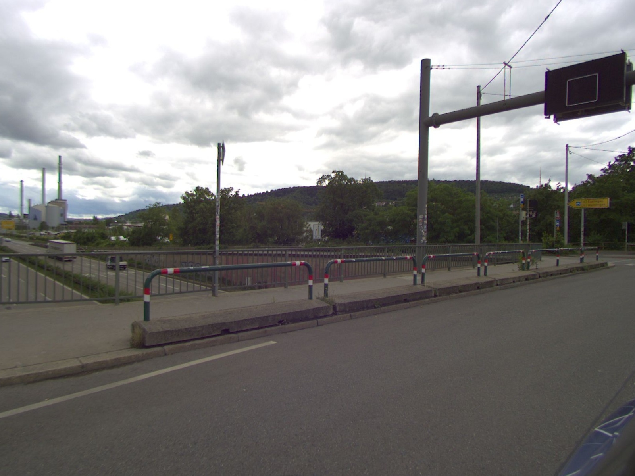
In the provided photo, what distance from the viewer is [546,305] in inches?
350

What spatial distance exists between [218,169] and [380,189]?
54.7 metres

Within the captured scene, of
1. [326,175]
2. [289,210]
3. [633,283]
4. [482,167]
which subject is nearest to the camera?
[633,283]

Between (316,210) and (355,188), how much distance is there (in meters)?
7.72

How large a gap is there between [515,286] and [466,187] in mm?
39588

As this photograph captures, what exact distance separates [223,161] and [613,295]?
10.1 metres

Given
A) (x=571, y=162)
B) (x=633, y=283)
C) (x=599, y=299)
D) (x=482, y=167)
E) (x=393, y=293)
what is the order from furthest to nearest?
(x=571, y=162), (x=482, y=167), (x=633, y=283), (x=599, y=299), (x=393, y=293)

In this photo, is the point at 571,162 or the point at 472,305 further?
the point at 571,162

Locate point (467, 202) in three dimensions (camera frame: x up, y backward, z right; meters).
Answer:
(3.90, -45.61, 16.79)

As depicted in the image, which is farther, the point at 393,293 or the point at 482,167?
the point at 482,167

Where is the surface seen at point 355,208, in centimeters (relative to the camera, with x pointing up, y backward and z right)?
(421, -5876, 556)

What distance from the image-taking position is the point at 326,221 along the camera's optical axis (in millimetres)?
61051

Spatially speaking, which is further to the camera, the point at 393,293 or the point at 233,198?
the point at 233,198

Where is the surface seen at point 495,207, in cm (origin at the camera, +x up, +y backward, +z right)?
(389, -5301, 2301)

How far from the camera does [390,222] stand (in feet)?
175

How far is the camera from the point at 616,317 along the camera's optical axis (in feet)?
24.7

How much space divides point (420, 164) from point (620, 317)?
877cm

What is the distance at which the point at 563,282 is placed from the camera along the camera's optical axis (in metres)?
13.1

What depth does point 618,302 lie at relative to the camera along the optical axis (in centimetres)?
939

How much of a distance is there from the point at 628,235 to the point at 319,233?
3706cm

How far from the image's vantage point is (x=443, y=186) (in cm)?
5111

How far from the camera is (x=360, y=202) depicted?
62116 mm

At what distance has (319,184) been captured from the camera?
60731 millimetres
